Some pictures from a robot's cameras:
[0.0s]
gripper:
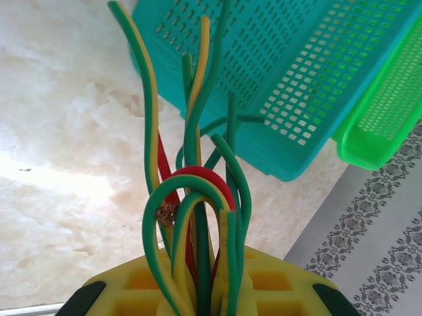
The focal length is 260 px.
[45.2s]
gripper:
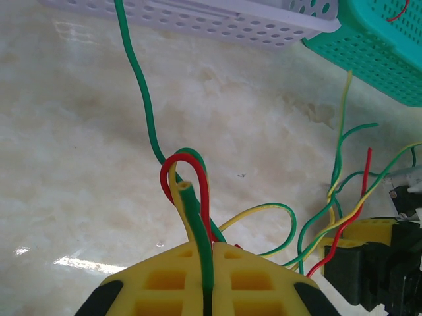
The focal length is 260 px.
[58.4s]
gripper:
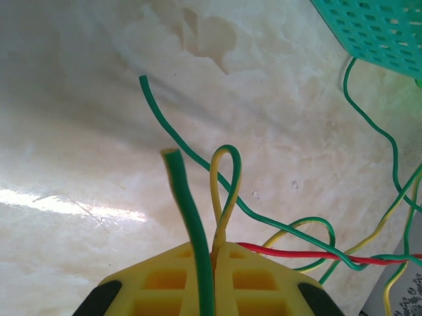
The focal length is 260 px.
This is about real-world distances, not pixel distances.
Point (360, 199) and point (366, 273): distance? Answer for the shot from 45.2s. approximately 12 cm
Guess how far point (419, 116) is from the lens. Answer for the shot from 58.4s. approximately 36 cm
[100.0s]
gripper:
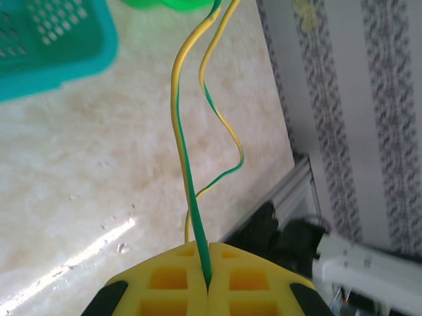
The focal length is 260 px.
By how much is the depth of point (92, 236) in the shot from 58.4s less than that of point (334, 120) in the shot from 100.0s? 47 cm
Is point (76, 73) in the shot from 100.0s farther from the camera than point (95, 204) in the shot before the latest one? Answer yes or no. yes
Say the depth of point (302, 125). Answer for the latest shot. approximately 68 cm
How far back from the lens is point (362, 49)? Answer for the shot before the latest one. approximately 19 cm
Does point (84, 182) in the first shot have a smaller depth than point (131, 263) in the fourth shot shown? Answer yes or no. yes
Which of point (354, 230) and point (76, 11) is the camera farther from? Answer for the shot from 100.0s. point (354, 230)
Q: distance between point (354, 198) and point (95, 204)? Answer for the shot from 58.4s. approximately 32 cm
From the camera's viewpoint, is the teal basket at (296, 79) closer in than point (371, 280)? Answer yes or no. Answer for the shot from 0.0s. yes
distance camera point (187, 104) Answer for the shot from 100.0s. approximately 42 cm
